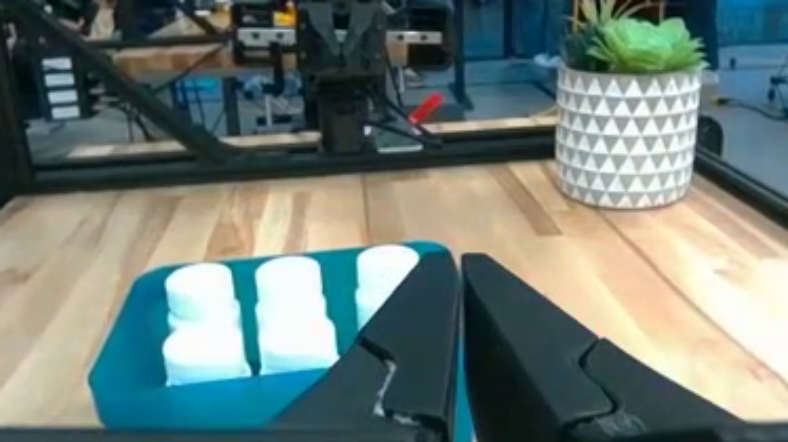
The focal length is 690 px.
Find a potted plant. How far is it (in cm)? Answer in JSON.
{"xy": [631, 70], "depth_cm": 60.6}
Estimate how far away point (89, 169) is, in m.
0.769
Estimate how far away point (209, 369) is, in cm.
31.6
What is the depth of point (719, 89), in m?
4.806
